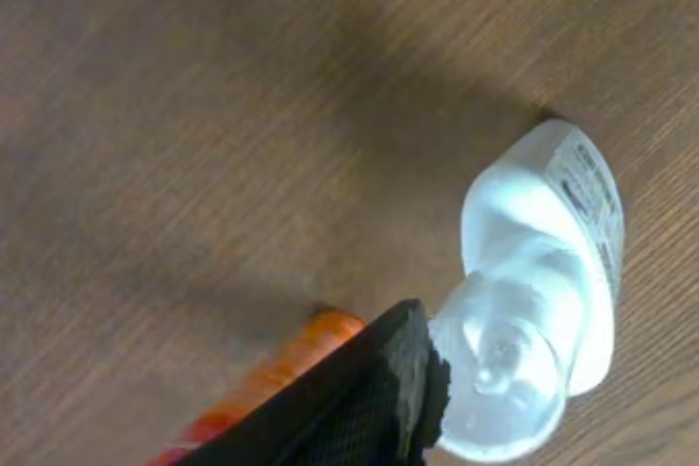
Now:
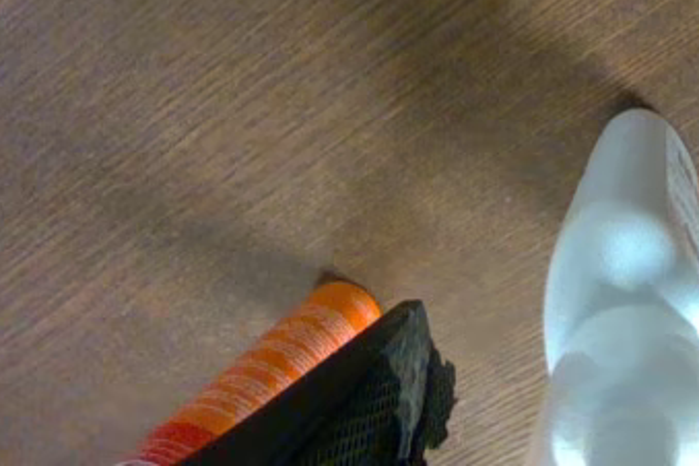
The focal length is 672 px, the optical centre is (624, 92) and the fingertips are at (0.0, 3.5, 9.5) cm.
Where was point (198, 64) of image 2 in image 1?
[189, 146]
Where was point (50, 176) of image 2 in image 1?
[67, 262]
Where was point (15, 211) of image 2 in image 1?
[38, 299]
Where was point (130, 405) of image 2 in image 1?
[149, 452]
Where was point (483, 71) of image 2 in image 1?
[426, 111]
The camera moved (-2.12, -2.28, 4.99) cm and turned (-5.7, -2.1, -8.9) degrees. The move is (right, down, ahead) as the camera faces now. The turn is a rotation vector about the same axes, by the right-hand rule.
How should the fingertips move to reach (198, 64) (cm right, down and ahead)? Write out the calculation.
Match in image 1: (189, 146)
Lens distortion: small
Corrected for the turn = (189, 146) rotated by (5.7, 2.1, 8.9) degrees = (224, 14)
Parallax in y = 14 - 64 = -50 px
Pixels from centre = 14 - 92 = -78 px
Depth = (focal length * move down - pixels from centre * move ahead) / parallax = (672 * (-2.28) - (-78) * 4.99) / (-50) = (-1532.16 - (-389.22)) / (-50) = -1142.94 / (-50) = 22.9 cm
Right of the camera ≈ -14.7 cm
Down from the camera ≈ -1.0 cm
From the fingertips = (right, down, depth) - fingertips = (-14.7, -1.0, 22.9) - (0.0, 3.5, 9.5) = (-14.7, -4.5, 13.4) cm
Between the fingers? no
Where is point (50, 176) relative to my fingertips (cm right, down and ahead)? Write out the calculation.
Match in image 1: (67, 262)
Lens distortion: small
Corrected for the turn = (67, 262) rotated by (5.7, 2.1, 8.9) degrees = (101, 107)
Parallax in y = 107 - 176 = -69 px
Pixels from centre = 107 - 92 = 15 px
Depth = (focal length * move down - pixels from centre * move ahead) / parallax = (672 * (-2.28) - 15 * 4.99) / (-69) = (-1532.16 - 74.85) / (-69) = -1607.01 / (-69) = 23.3 cm
Right of the camera ≈ -20.2 cm
Down from the camera ≈ 2.9 cm
From the fingertips = (right, down, depth) - fingertips = (-20.2, 2.9, 23.3) - (0.0, 3.5, 9.5) = (-20.2, -0.6, 13.8) cm
Between the fingers? no
